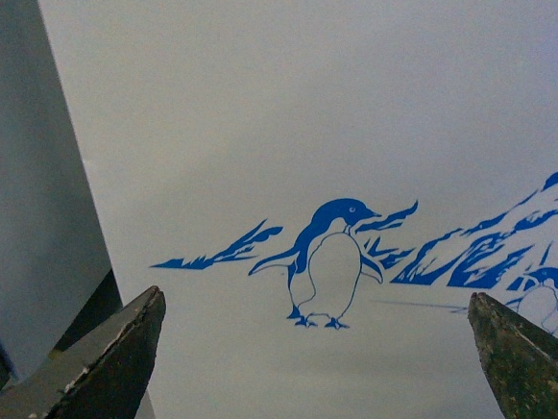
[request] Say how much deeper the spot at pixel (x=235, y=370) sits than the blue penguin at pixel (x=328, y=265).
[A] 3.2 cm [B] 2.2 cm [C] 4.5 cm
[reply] C
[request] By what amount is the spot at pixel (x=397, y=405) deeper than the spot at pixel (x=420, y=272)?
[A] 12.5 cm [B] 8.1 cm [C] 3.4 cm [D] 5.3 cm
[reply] D
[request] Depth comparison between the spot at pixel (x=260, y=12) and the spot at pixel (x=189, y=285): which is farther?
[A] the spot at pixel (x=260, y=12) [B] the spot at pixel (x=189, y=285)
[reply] B
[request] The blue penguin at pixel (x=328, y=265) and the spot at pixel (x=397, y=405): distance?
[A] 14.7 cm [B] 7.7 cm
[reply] A
